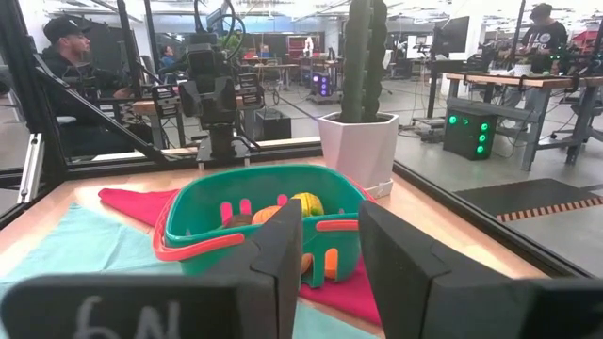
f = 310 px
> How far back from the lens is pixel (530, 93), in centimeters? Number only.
288
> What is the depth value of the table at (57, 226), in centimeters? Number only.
48
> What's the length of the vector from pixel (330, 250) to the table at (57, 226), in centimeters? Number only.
45
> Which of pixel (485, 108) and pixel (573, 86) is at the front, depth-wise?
pixel (573, 86)
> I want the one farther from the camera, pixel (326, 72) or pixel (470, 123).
pixel (326, 72)
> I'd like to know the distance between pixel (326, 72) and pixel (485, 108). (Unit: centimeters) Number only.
243
